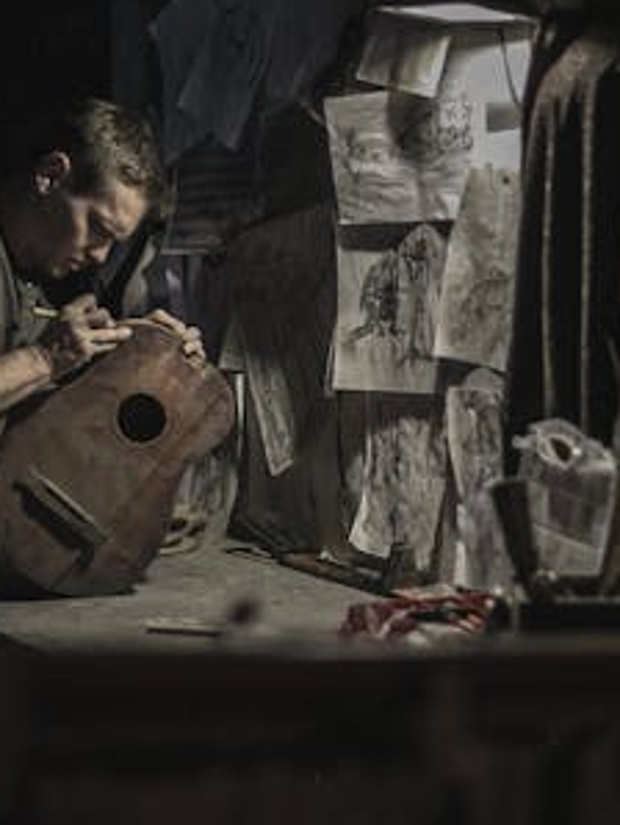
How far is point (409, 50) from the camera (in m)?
4.15
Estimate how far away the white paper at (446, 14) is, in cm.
377.1
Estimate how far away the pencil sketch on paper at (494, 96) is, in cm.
395.3
